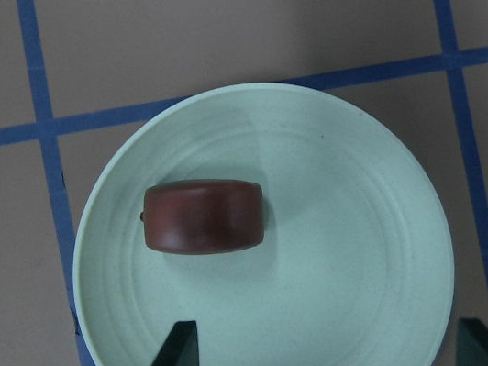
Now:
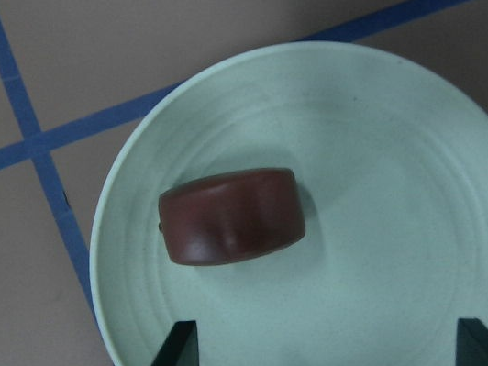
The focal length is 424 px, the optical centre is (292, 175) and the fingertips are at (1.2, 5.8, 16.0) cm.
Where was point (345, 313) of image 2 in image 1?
[285, 315]
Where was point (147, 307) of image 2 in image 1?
[116, 284]
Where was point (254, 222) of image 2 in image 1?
[222, 223]
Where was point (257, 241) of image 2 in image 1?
[221, 240]
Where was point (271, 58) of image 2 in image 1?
[259, 92]
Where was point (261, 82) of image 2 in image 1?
[248, 109]
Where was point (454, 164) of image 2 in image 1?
[393, 203]
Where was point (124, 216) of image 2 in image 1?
[113, 202]
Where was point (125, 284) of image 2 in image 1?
[101, 261]
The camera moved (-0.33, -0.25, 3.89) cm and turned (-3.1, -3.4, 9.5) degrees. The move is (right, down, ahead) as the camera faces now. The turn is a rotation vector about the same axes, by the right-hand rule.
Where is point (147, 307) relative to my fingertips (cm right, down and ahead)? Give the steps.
In image 1: (116, 284)
Lens distortion: small
Corrected for the turn = (116, 284) rotated by (3.1, 3.4, -9.5) degrees = (165, 282)
Parallax in y = 282 − 307 = -25 px
Pixels from centre = 282 − 175 = 107 px
Depth = (focal length × move down − pixels from centre × move ahead) / parallax = (424 × (-0.25) − 107 × 3.89) / (-25) = (-106 − 416.23) / (-25) = -522.23 / (-25) = 20.9 cm
Right of the camera = (x − centre x) × depth / focal length = (147 − 292) × 20.9 / 424 = -7.1 cm
Down from the camera = (y − centre y) × depth / focal length = (307 − 175) × 20.9 / 424 = 6.5 cm
From the fingertips = (right, down, depth) − fingertips = (-7.1, 6.5, 20.9) − (1.2, 5.8, 16.0) = (-8.3, 0.7, 4.9) cm
Between the fingers? no
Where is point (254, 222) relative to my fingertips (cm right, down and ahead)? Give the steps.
In image 1: (222, 223)
Lens distortion: small
Corrected for the turn = (222, 223) rotated by (3.1, 3.4, -9.5) degrees = (255, 208)
Parallax in y = 208 − 222 = -14 px
Pixels from centre = 208 − 175 = 33 px
Depth = (focal length × move down − pixels from centre × move ahead) / parallax = (424 × (-0.25) − 33 × 3.89) / (-14) = (-106 − 128.37) / (-14) = -234.37 / (-14) = 16.7 cm
Right of the camera = (x − centre x) × depth / focal length = (254 − 292) × 16.7 / 424 = -1.5 cm
Down from the camera = (y − centre y) × depth / focal length = (222 − 175) × 16.7 / 424 = 1.9 cm
From the fingertips = (right, down, depth) − fingertips = (-1.5, 1.9, 16.7) − (1.2, 5.8, 16.0) = (-2.7, -3.9, 0.7) cm
Between the fingers? no
